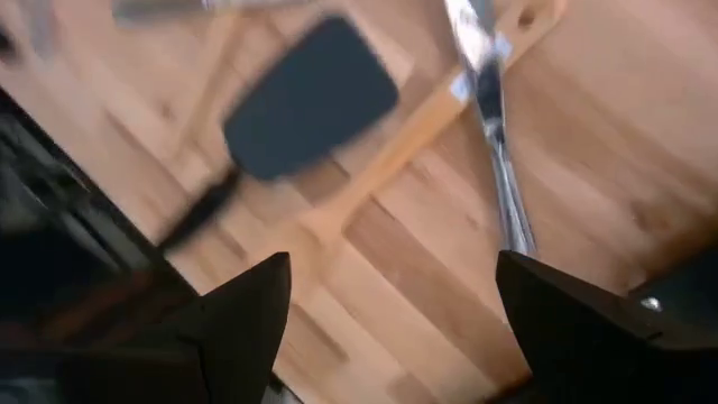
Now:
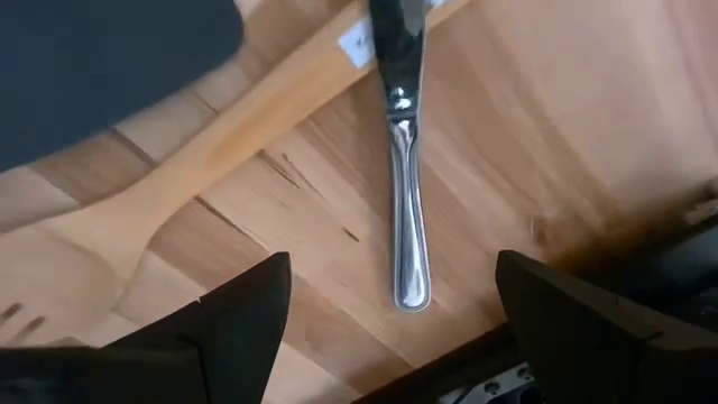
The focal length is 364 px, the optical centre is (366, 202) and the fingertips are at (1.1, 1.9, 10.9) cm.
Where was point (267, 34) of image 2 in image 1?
[411, 95]
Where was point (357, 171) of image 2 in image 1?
[471, 172]
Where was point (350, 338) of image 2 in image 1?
[482, 319]
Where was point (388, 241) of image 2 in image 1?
[502, 227]
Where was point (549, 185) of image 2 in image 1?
[636, 172]
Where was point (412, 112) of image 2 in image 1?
[497, 122]
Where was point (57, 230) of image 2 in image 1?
[301, 222]
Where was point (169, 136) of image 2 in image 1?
[360, 161]
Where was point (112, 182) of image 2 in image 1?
[329, 191]
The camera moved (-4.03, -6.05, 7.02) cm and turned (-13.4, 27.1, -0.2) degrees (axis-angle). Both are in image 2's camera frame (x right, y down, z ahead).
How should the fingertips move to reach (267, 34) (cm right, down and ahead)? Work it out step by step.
Match in image 1: (411, 95)
Lens distortion: small
With the camera's turn undone = (411, 95) rotated by (13.4, -27.1, 0.2) degrees = (228, -18)
Shift in y = -18 - 34 = -52 px
Pixels from centre = -18 - 202 = -220 px
Depth = (focal length · move down - pixels from centre · move ahead) / shift = (364 · (-6.05) - (-220) · 7.02) / (-52) = (-2202.2 - (-1544.4)) / (-52) = -657.8 / (-52) = 12.6 cm
Right of the camera = (x - centre x) · depth / focal length = (267 - 366) · 12.6 / 364 = -3.4 cm
Down from the camera = (y - centre y) · depth / focal length = (34 - 202) · 12.6 / 364 = -5.8 cm
Offset = (right, down, depth) - fingertips = (-3.4, -5.8, 12.6) - (1.1, 1.9, 10.9) = (-4.5, -7.7, 1.7) cm
Between the fingers? no
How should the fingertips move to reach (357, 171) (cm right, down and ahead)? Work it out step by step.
Match in image 1: (471, 172)
Lens distortion: small
With the camera's turn undone = (471, 172) rotated by (13.4, -27.1, 0.2) degrees = (295, 83)
Shift in y = 83 - 171 = -88 px
Pixels from centre = 83 - 202 = -119 px
Depth = (focal length · move down - pixels from centre · move ahead) / shift = (364 · (-6.05) - (-119) · 7.02) / (-88) = (-2202.2 - (-835.38)) / (-88) = -1366.82 / (-88) = 15.5 cm
Right of the camera = (x - centre x) · depth / focal length = (357 - 366) · 15.5 / 364 = -0.4 cm
Down from the camera = (y - centre y) · depth / focal length = (171 - 202) · 15.5 / 364 = -1.3 cm
Offset = (right, down, depth) - fingertips = (-0.4, -1.3, 15.5) - (1.1, 1.9, 10.9) = (-1.5, -3.2, 4.6) cm
Between the fingers? no
